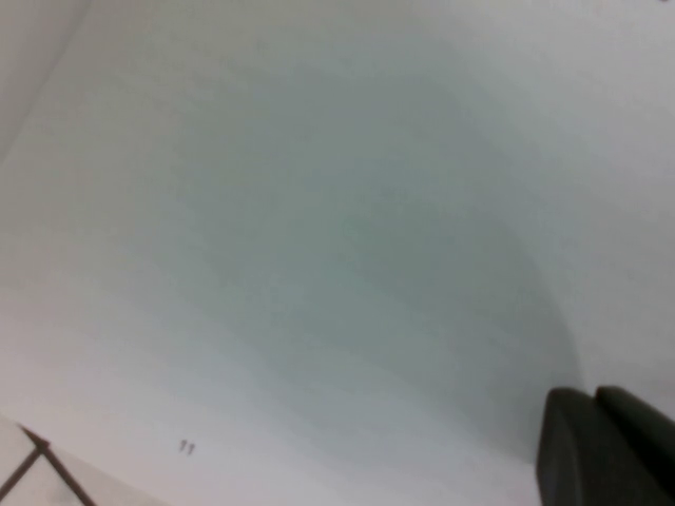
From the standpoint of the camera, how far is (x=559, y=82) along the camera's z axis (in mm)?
136

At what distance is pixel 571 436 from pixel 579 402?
0.035ft

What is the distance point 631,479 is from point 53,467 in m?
0.137

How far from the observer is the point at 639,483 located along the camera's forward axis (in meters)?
0.084

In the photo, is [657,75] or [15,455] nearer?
[657,75]

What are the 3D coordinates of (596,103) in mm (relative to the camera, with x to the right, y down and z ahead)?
(54, -34, 135)

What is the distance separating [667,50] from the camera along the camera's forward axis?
13.4cm

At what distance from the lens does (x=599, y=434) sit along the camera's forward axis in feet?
0.319

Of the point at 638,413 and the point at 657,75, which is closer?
the point at 638,413

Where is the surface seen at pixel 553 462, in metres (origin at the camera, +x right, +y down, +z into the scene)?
(0.038, 0.034, 0.112)

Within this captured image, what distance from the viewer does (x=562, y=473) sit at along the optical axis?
0.344 ft

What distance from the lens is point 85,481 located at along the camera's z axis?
0.161 m

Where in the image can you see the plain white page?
[316, 231]

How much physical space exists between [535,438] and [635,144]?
65 millimetres

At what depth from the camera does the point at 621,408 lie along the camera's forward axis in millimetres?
106

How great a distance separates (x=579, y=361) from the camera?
0.134m
